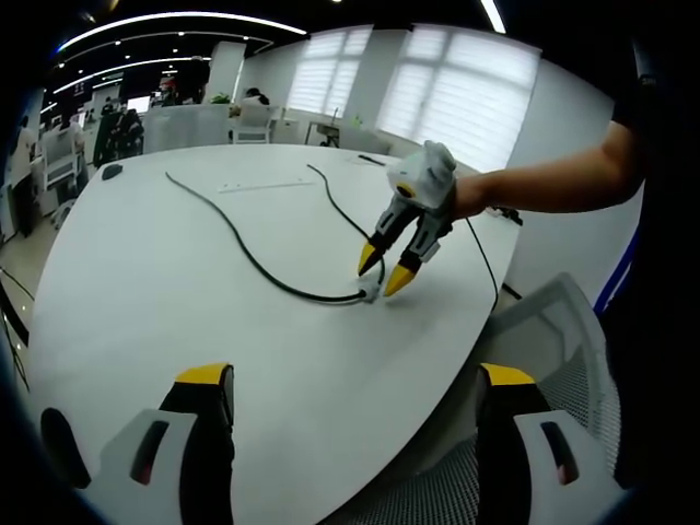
Relative to the camera, pixel (478, 100) sits at a depth of 1.85 meters.
Pixel (214, 358) and pixel (422, 136) are 2.99 meters apart.
Between pixel (244, 436) and pixel (214, 358), the lens is nearest to pixel (244, 436).
Of pixel (422, 136) and pixel (221, 280), the one farther from the camera is pixel (422, 136).
The estimated depth of pixel (466, 163) from the camera is 2.23 meters.
The camera is separated from pixel (453, 101) by 2.05 meters.
In the real scene, pixel (466, 163) and pixel (478, 100) are separated by 0.83 meters, point to point.
